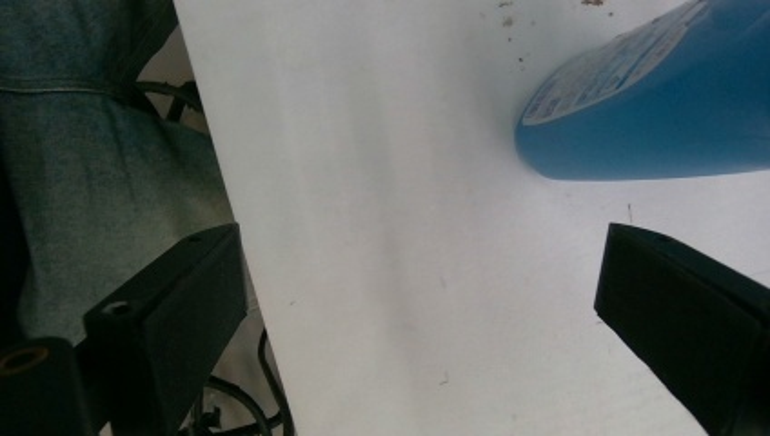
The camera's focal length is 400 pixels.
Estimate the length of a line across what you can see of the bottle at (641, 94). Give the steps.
Physical span ≈ 6.1 cm
Edges: (641, 26), (641, 178)
Span in pixels = 178 − 26 = 152 px
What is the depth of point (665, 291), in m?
0.078
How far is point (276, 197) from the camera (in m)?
0.237
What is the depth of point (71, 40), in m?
0.343
